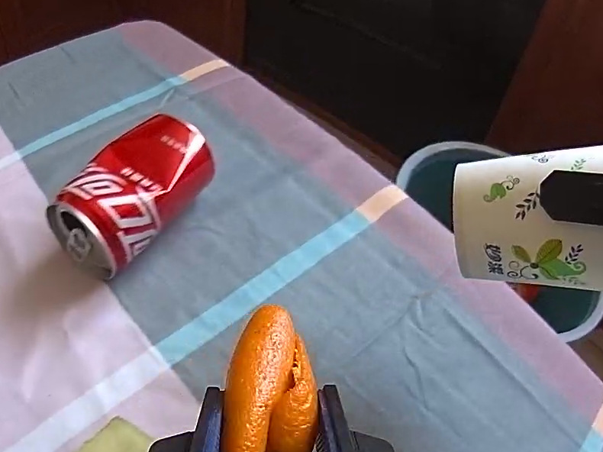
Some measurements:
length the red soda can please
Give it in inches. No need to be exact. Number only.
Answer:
4
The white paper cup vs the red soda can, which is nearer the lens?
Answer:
white paper cup
